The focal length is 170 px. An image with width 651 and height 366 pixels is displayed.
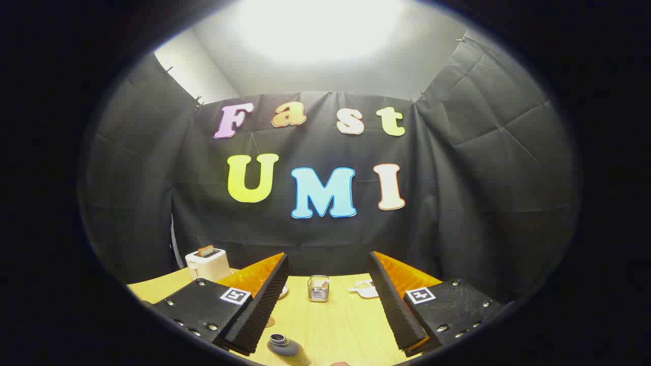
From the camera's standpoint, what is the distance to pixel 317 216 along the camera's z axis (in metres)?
0.83

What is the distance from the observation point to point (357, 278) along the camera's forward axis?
0.69 m

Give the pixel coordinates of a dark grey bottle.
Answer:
(286,348)

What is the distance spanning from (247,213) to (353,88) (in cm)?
250.6

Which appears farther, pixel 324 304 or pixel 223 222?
pixel 223 222

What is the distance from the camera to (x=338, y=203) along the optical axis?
33.29 inches

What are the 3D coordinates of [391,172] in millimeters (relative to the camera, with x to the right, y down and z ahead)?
(344, -115, 891)

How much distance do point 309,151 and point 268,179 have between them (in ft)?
0.94

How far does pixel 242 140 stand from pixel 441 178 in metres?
1.21

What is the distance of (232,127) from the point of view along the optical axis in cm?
95.0

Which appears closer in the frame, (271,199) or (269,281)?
(269,281)

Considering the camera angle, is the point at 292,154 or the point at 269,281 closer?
the point at 269,281

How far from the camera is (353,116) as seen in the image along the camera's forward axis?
0.98 m

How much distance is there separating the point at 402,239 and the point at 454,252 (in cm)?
31.4

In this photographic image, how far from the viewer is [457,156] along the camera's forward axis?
0.65m

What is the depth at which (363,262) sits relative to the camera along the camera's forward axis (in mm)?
789

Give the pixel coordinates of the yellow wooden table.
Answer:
[346,325]

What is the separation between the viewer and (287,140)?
3.029 ft

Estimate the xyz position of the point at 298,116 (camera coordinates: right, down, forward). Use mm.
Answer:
(-204, -549, 973)
